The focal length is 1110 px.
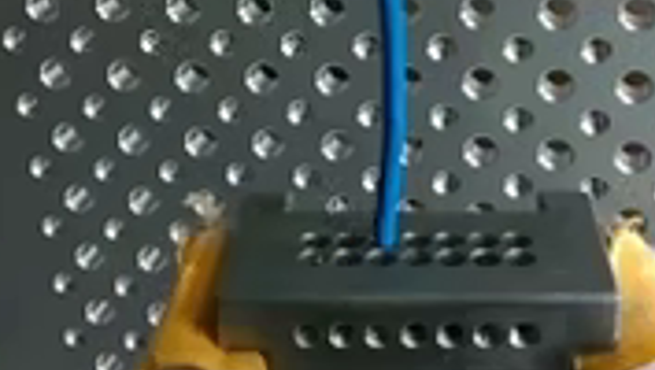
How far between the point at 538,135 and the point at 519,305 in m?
0.187

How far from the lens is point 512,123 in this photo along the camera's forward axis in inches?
11.68

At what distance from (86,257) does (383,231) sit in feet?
0.789

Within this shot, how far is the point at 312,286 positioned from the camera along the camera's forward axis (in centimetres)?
11.7

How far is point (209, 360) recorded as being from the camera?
11.7cm

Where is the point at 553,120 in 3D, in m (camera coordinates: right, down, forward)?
(0.060, -0.017, 0.291)

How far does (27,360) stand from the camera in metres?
0.372

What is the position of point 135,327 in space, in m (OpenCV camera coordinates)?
(-0.060, 0.044, 0.355)

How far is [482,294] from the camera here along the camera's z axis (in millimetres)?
113

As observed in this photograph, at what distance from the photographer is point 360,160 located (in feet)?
1.017

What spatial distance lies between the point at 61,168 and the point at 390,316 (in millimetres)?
235

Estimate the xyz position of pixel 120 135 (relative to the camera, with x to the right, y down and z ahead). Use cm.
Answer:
(-5.9, -1.4, 32.4)

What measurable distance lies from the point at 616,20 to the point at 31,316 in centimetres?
20.5

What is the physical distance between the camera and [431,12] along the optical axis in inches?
11.20

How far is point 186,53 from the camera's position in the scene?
1.005 ft

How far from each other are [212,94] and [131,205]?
0.155 feet

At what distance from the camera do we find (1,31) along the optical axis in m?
0.316

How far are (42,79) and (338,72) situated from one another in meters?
0.085
